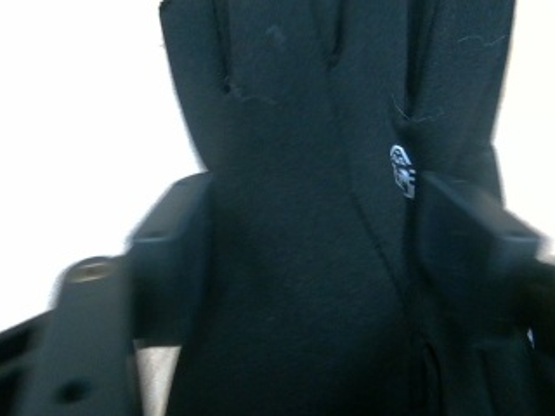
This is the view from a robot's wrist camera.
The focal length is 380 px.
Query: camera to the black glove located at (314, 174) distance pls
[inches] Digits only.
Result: 4.5
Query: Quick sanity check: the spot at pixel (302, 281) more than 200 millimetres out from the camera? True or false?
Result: false
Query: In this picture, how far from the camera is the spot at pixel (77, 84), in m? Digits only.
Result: 0.121
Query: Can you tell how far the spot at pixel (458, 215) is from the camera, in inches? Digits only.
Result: 3.4
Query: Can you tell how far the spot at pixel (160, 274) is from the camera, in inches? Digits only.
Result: 3.0
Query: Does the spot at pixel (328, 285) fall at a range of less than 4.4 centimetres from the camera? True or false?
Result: false
